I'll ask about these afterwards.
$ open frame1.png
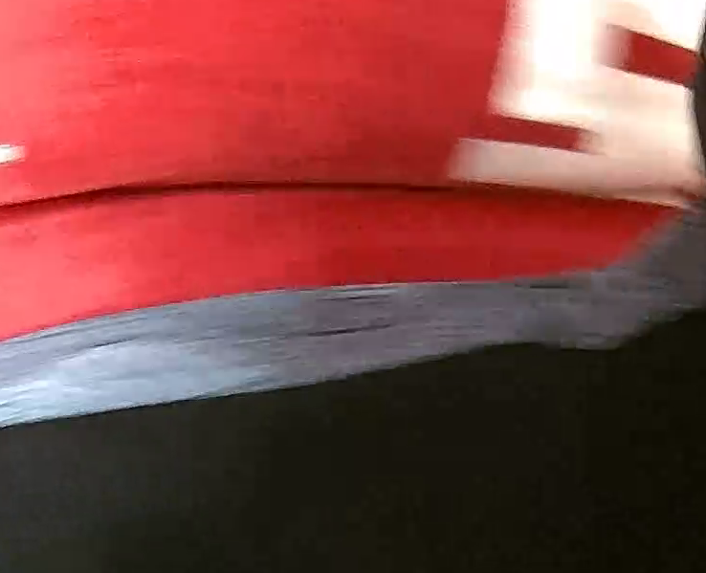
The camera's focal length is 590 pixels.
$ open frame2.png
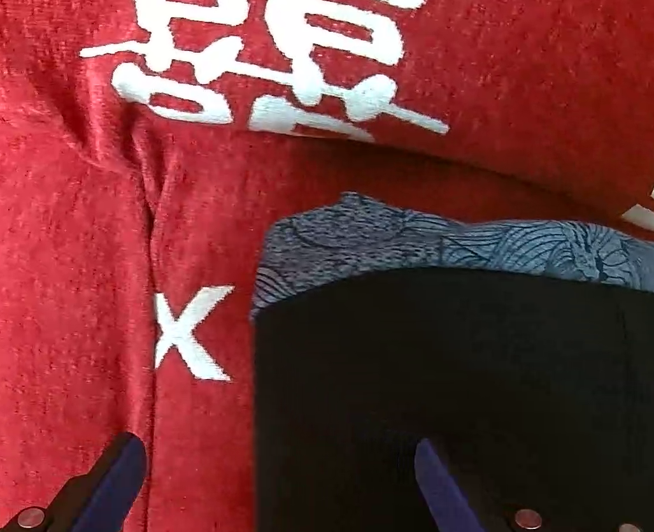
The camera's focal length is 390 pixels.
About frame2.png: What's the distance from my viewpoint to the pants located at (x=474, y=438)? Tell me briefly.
Around 11.6 cm.
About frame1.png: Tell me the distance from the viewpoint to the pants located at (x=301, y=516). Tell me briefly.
Depth: 14.6 cm.
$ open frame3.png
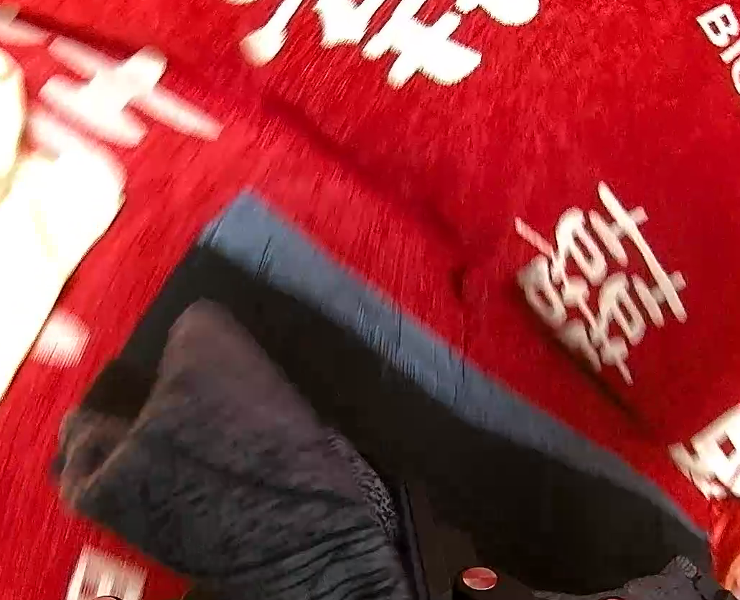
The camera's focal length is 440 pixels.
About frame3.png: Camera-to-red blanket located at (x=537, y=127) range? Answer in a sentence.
I'd estimate 27.8 cm.
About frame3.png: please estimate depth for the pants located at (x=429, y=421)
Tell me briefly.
Depth: 29.2 cm.
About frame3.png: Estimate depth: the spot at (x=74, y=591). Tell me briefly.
Roughly 13.9 cm.
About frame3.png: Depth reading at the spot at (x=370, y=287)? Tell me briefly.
Maybe 31.4 cm.
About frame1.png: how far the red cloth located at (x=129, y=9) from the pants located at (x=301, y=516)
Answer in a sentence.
That's roughly 15.7 cm.
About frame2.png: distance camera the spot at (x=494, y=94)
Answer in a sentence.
Its depth is about 16.9 cm.
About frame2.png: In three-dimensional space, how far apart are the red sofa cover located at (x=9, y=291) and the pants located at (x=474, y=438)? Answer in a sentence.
My estimate is 24.5 cm.
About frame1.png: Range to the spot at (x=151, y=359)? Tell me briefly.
Estimated at 16.7 cm.
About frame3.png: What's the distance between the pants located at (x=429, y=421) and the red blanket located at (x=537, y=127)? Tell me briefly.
About 21.9 cm apart.
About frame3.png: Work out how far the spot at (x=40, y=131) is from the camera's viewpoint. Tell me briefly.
Close to 21.8 cm.
